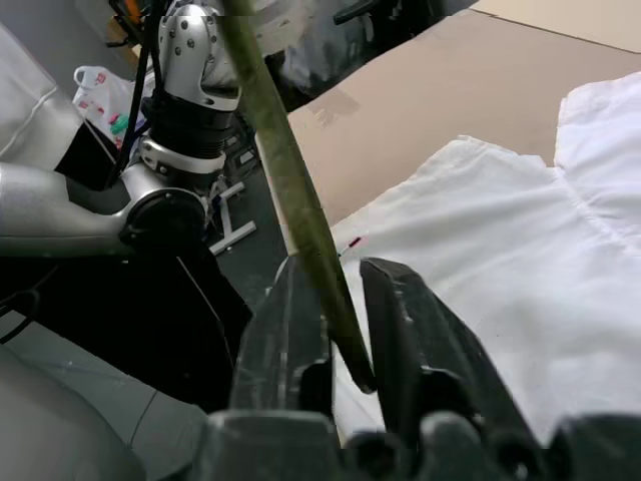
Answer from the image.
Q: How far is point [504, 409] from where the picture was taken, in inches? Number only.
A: 2.4
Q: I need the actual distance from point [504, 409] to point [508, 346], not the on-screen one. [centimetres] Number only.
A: 21.0
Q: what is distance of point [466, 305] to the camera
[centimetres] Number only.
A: 27.9
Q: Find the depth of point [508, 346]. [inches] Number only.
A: 9.7
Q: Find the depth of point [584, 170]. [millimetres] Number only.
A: 304
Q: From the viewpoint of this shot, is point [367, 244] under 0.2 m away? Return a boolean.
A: false
